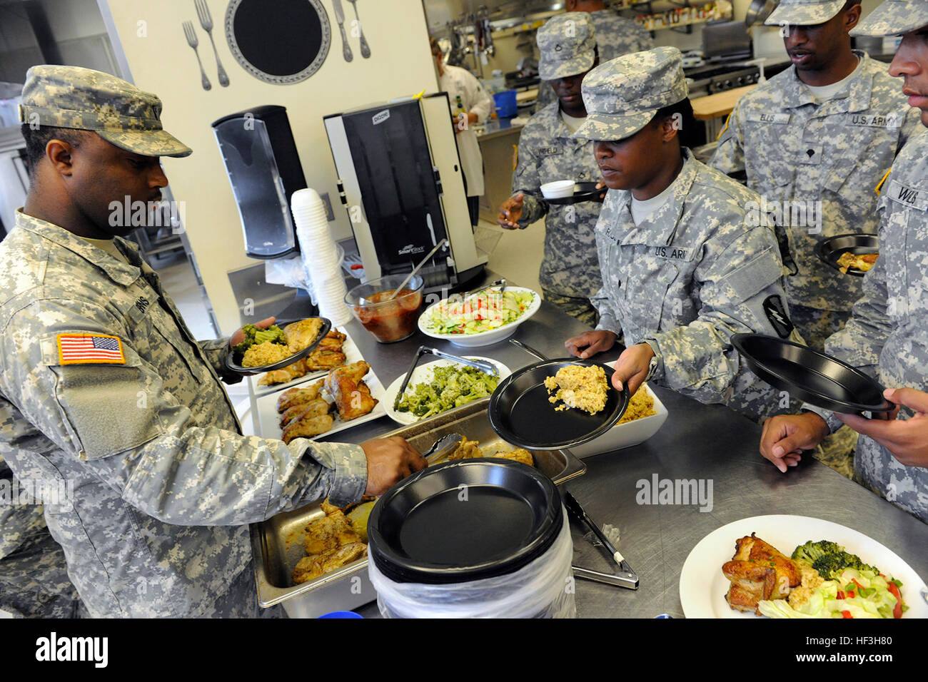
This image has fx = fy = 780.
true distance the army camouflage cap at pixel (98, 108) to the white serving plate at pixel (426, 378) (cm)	75.2
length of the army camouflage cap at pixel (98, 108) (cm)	23.2
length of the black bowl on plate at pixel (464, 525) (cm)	21.6
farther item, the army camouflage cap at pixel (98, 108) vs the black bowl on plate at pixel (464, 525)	army camouflage cap
